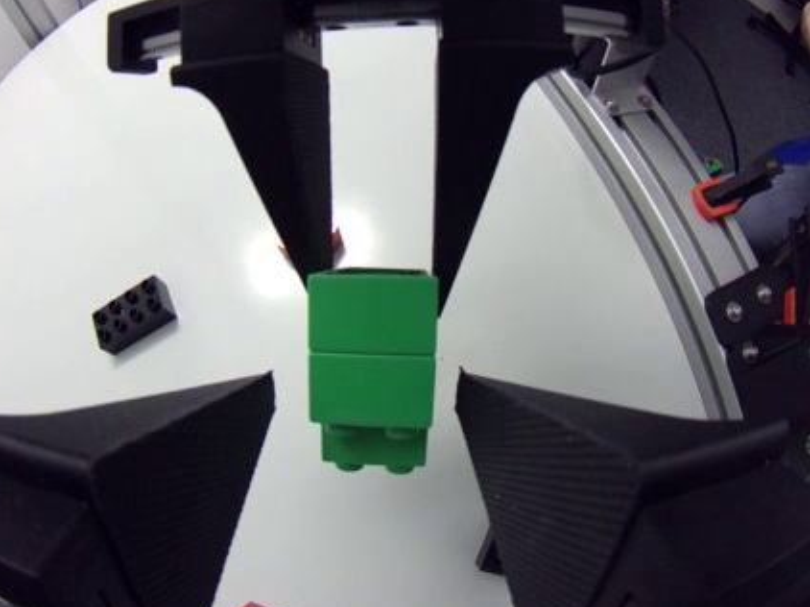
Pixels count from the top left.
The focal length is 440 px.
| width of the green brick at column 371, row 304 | 1.9 centimeters. |
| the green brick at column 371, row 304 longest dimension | 2.9 centimeters. |
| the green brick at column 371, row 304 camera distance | 9.7 centimeters. |
